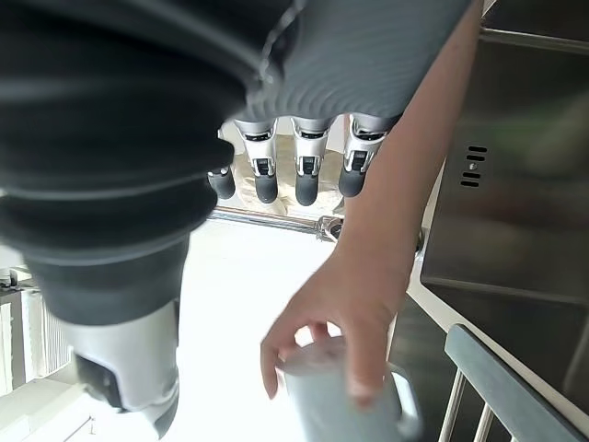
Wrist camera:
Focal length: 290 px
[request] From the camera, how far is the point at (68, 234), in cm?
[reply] Approx. 5.1 cm.
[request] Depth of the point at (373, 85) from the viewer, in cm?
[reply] Approx. 7.8 cm.
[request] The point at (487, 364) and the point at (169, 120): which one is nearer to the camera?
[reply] The point at (169, 120).
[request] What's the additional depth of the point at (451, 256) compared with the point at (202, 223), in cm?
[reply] Approx. 29.3 cm.
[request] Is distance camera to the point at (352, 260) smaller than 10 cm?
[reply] No.
